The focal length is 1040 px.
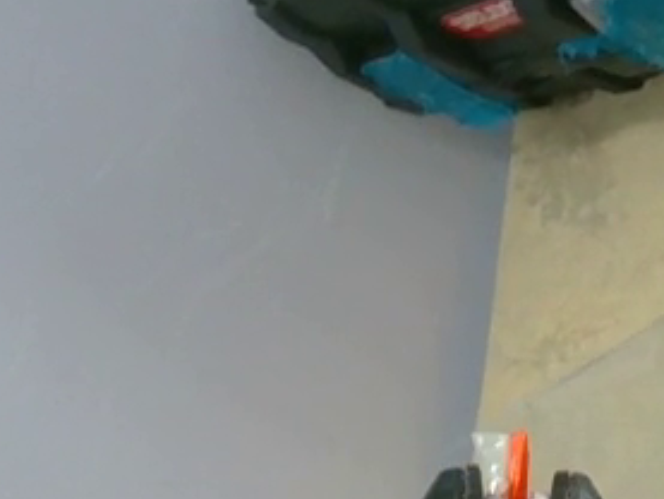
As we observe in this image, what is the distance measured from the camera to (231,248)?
0.689 meters

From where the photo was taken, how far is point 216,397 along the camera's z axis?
0.677m

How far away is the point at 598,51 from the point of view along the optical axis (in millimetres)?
458

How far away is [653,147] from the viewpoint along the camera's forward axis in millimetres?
601

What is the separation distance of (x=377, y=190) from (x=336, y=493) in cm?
20.6

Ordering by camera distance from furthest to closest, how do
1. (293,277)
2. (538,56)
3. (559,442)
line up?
(293,277) → (559,442) → (538,56)

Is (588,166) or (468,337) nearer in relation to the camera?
(588,166)

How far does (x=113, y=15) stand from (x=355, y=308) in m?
0.240

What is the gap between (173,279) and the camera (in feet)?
2.209

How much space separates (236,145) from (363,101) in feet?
0.318

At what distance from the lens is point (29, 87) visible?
65.1 cm

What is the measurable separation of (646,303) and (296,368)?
0.238 metres

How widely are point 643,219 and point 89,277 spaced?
13.01 inches

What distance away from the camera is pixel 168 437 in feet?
2.177

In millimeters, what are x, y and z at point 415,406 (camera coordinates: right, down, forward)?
(60, 109, 727)

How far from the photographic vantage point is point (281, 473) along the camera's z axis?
0.688 m

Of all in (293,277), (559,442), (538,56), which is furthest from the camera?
(293,277)

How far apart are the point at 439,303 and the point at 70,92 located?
0.277 m

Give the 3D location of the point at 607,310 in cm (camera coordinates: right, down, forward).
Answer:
(16.6, 3.7, 61.0)

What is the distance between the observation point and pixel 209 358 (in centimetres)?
67.8

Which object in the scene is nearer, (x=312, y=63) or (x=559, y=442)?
(x=559, y=442)

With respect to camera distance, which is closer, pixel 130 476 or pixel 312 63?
pixel 130 476

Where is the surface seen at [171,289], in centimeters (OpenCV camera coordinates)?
(-9.5, 2.4, 67.3)
